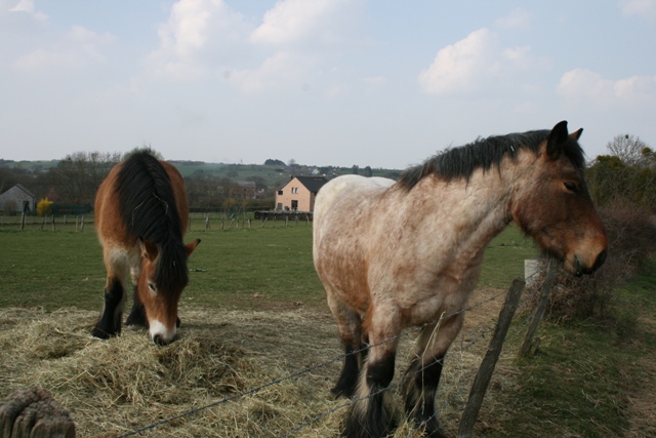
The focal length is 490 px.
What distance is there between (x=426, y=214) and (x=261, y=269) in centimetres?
1093

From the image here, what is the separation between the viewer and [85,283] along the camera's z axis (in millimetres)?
10195

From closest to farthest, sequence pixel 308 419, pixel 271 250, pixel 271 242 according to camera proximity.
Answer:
pixel 308 419 → pixel 271 250 → pixel 271 242

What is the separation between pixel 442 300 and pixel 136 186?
3.70 m

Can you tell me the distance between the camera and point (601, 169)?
20.1 m

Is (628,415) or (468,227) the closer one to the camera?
(468,227)

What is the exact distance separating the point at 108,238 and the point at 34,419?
4473 millimetres

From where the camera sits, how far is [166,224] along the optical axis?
196 inches

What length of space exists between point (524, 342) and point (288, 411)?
3.52 metres

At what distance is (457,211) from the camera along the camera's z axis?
313 centimetres

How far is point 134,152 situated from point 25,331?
247cm

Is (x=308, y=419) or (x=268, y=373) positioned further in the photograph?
(x=268, y=373)

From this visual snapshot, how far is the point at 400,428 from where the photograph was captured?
3.37 meters

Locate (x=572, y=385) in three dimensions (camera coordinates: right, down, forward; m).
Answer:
(2.67, 1.82, 5.37)

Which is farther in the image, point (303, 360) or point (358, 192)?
point (303, 360)

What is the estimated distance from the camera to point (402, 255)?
3211mm

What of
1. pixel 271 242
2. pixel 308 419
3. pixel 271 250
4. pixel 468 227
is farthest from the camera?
pixel 271 242

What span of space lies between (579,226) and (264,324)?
5.18 meters

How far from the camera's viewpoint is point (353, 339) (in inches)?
182

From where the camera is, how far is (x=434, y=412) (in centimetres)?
364

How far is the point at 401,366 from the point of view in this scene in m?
5.43

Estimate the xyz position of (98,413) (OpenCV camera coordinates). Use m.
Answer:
(-1.78, 1.51, 3.82)

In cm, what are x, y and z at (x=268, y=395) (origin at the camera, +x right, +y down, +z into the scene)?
(-51, 151, 421)
